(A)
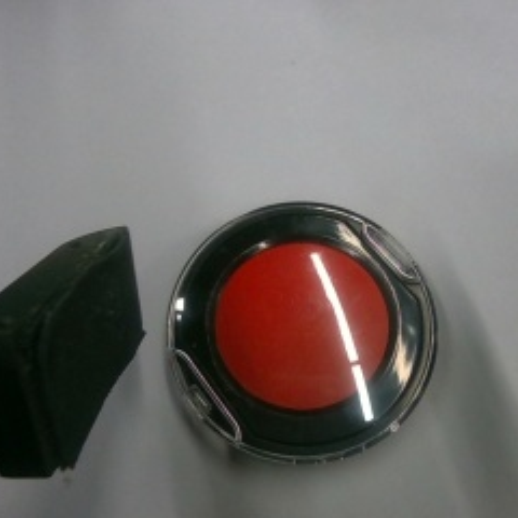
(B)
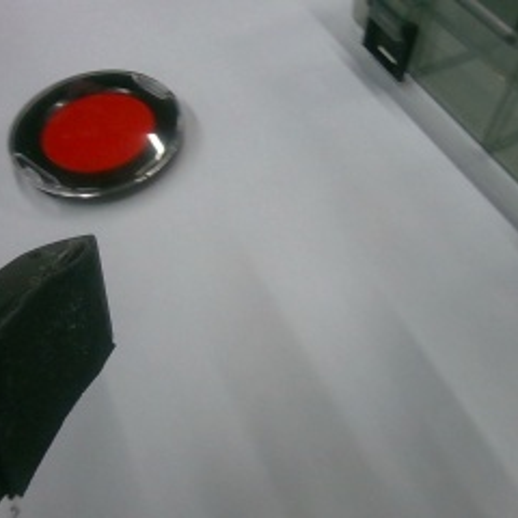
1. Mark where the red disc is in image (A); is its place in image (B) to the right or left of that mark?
Left.
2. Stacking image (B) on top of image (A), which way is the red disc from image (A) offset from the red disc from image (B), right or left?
Right.
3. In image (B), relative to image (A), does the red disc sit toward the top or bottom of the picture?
Top.
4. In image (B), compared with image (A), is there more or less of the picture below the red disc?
More.
